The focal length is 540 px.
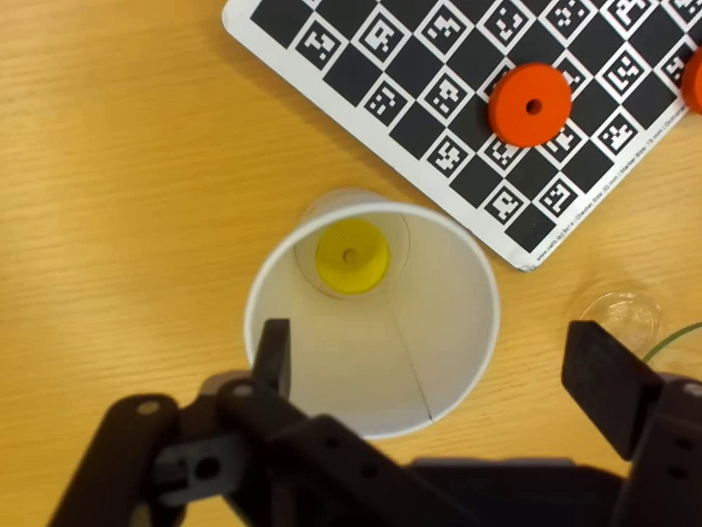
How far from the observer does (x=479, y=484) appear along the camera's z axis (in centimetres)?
9.1

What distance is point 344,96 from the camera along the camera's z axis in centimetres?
24.8

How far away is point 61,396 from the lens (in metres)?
0.309

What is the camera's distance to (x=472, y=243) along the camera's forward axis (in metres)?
0.176

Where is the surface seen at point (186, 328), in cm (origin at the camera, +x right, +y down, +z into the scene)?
(-9.3, 3.7, 30.0)

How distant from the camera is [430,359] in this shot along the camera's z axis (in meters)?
0.215

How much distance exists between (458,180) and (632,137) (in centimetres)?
8.8

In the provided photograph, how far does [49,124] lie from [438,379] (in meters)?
0.221

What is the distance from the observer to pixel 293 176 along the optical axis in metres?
0.276

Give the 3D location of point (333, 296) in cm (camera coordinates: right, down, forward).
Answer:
(-1.0, 1.8, 28.8)

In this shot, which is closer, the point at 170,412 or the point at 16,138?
the point at 170,412

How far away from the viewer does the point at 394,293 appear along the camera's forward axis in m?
0.282

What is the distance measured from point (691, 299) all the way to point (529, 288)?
3.68 inches

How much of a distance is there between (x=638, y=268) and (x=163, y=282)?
262 mm

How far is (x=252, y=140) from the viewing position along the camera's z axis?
0.881 feet

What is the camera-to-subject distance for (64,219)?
27.6cm

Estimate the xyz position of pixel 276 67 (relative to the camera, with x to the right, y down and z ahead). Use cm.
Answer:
(-3.3, -8.8, 24.0)

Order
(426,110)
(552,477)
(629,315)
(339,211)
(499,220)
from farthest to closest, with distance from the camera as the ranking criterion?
(629,315), (499,220), (426,110), (339,211), (552,477)

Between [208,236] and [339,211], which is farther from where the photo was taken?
[208,236]

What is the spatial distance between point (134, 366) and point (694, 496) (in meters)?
0.287

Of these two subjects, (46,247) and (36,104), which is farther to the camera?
(46,247)

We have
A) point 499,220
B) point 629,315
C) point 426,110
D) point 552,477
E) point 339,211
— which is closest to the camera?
point 552,477

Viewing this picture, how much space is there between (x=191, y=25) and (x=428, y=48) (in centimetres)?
11.1
